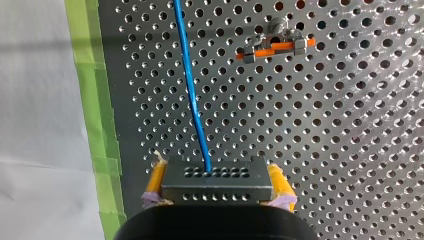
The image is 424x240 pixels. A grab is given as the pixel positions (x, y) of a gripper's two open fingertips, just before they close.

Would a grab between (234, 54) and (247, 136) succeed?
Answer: No

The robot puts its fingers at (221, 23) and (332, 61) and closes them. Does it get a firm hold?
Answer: Yes

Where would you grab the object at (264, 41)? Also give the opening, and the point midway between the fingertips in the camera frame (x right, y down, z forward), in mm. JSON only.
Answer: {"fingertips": [[270, 15], [279, 69]], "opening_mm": 32, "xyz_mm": [36, -50, 177]}

